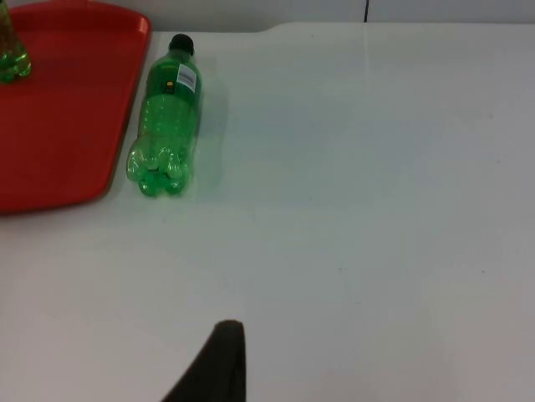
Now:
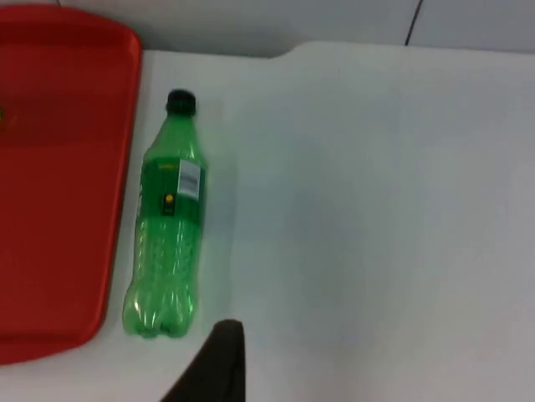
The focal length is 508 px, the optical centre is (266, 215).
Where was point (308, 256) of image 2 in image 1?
[290, 144]
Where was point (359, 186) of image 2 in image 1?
[332, 100]
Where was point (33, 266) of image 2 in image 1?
[47, 157]
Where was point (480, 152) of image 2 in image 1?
[431, 76]
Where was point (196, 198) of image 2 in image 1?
[193, 91]
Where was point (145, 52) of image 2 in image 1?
[153, 32]
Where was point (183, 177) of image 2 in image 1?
[182, 74]
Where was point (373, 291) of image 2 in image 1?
[348, 163]
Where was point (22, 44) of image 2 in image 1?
[54, 31]
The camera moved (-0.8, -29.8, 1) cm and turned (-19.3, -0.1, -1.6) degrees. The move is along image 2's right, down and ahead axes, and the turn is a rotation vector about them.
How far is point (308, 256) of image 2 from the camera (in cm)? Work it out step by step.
In image 1: (290, 144)
Lens distortion: small
With the camera's turn undone = (290, 144) rotated by (19.3, 0.1, 1.6) degrees = (298, -46)
Shift in y = -46 - 256 = -302 px
Pixels from centre = -46 - 215 = -261 px
Depth = (focal length * move down - pixels from centre * move ahead) / shift = (508 * (-29.8) - (-261) * 1) / (-302) = (-15138.4 - (-261)) / (-302) = -14877.4 / (-302) = 49.3 cm
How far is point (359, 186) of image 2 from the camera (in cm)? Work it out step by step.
In image 1: (332, 100)
Lens distortion: small
With the camera's turn undone = (332, 100) rotated by (19.3, 0.1, 1.6) degrees = (349, -101)
Shift in y = -101 - 186 = -287 px
Pixels from centre = -101 - 215 = -316 px
Depth = (focal length * move down - pixels from centre * move ahead) / shift = (508 * (-29.8) - (-316) * 1) / (-287) = (-15138.4 - (-316)) / (-287) = -14822.4 / (-287) = 51.6 cm
